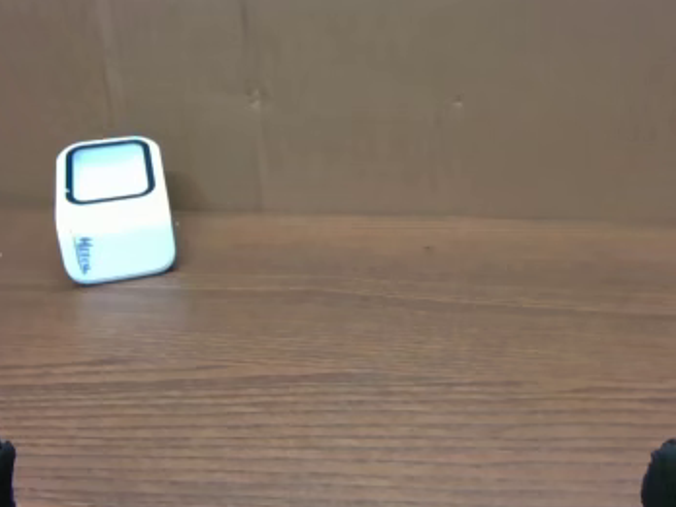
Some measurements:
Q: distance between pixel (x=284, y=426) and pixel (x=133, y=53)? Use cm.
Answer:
About 40.9 cm apart.
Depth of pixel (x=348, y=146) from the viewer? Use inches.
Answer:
Looks like 24.2 in.
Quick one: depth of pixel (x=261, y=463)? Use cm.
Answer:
34.6 cm from the camera.
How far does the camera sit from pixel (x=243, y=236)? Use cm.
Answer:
It's roughly 60.6 cm from the lens.
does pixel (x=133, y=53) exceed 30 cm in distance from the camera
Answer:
Yes.
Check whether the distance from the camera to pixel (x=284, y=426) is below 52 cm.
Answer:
Yes.
